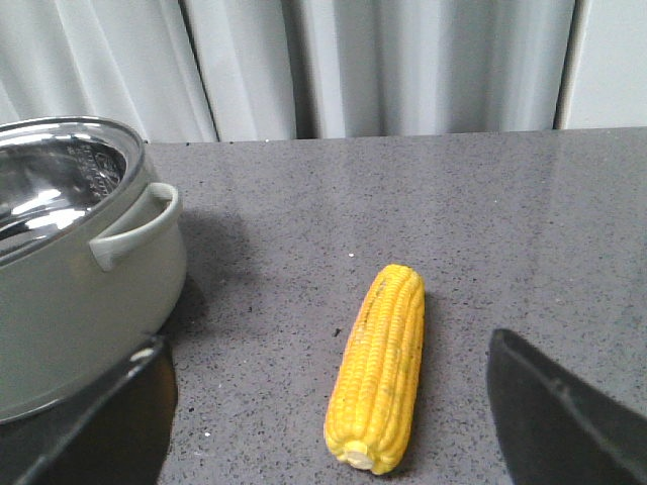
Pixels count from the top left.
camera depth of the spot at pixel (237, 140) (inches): 27.9
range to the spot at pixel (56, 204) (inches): 18.0
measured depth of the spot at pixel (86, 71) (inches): 26.8
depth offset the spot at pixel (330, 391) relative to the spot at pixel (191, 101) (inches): -12.9
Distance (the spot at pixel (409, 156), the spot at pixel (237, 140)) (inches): 10.0
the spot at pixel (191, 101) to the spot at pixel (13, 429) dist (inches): 18.0
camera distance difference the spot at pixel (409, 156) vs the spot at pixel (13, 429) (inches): 10.5
